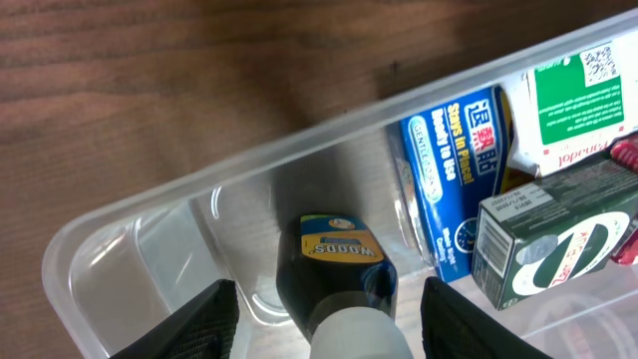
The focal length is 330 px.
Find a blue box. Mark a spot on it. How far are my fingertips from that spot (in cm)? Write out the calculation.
Where the fingertips would meet: at (317, 294), depth ≈ 9.5 cm
Blue box: at (457, 135), depth ≈ 15.8 cm
Ahead = object depth - fingertip depth = 15.8 - 9.5 = 6.3 cm
Right of the fingertips ≈ 6.8 cm
Down from the fingertips ≈ -5.6 cm
Distance = sqrt(ahead^2 + right^2 + down^2) = sqrt(6.3^2 + 6.8^2 + (-5.6)^2) = 10.8 cm
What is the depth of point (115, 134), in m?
0.172
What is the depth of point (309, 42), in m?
0.173
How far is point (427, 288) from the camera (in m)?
0.089
